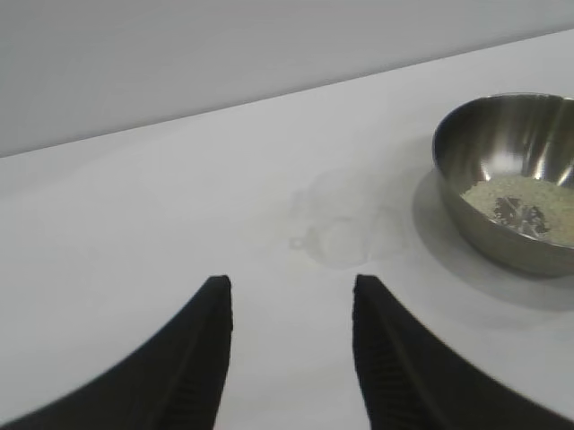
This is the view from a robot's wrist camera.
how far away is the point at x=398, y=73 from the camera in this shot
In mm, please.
704 mm
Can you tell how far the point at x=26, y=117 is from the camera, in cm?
62.8 cm
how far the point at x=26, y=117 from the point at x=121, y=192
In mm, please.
190 mm
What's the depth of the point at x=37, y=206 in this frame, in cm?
56.0 cm
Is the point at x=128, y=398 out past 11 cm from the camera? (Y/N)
N
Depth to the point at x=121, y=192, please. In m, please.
0.567 m
